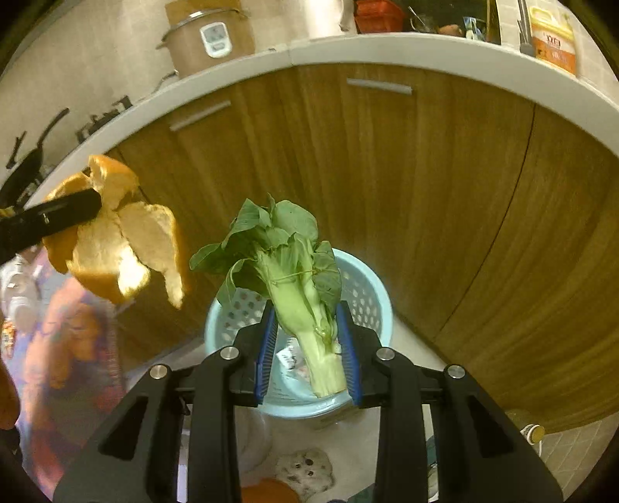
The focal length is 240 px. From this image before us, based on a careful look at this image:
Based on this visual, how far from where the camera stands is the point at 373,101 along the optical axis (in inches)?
13.98

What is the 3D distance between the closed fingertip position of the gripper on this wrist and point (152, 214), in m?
0.13

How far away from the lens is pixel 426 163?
34.3 cm

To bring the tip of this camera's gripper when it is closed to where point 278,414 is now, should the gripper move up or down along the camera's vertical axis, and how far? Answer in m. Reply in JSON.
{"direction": "down", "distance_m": 0.154}

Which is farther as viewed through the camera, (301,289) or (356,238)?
(356,238)

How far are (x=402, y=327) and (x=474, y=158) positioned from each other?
0.64m

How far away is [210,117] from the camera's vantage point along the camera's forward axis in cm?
44.6

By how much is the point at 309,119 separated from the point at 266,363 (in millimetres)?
622

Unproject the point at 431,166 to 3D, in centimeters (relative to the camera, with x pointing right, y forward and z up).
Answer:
(20.1, 33.8, 14.0)

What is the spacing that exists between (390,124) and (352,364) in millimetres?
409

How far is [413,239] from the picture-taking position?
1.602ft

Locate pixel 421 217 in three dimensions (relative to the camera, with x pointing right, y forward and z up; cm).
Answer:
(22.2, 42.9, 6.6)

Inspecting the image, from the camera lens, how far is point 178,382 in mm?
62

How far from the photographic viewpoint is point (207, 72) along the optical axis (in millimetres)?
367

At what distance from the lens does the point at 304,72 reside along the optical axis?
1.470 ft

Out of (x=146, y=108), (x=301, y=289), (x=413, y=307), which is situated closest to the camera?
(x=301, y=289)

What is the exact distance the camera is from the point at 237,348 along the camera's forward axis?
7.7 cm

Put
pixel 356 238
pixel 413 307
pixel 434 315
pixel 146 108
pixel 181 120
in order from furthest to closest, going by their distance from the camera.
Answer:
pixel 356 238 → pixel 413 307 → pixel 434 315 → pixel 181 120 → pixel 146 108

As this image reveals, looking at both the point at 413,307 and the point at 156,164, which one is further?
the point at 413,307

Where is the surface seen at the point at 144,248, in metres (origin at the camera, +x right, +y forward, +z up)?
(-0.112, 0.134, 0.002)

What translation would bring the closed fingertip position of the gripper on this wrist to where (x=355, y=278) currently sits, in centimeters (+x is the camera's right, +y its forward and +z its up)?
(7.5, 25.0, -0.7)

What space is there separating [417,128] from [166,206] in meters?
0.56

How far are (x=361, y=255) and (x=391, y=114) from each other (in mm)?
493

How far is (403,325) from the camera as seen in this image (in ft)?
2.49

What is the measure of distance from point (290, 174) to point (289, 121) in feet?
0.52

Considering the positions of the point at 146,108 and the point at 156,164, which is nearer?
the point at 146,108

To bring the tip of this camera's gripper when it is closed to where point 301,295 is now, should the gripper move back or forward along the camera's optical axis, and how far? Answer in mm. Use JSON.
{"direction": "back", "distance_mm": 19}
